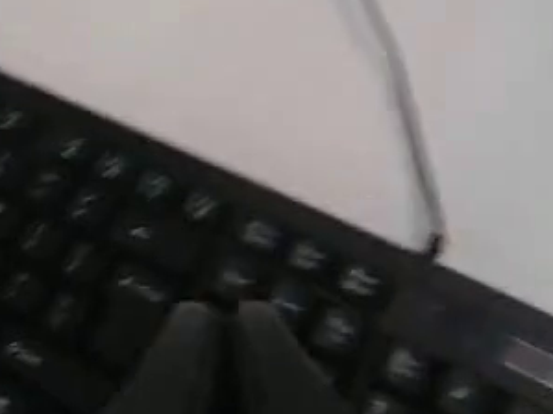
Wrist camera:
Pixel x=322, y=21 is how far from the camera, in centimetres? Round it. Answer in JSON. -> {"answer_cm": 40}
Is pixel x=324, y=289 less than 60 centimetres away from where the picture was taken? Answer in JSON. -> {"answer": true}
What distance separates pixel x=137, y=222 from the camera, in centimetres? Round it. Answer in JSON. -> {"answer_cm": 33}
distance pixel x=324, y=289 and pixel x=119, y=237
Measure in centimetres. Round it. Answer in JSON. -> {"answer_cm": 8}
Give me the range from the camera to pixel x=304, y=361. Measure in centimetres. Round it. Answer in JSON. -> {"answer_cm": 10}
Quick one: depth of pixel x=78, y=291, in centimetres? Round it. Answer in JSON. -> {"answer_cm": 32}
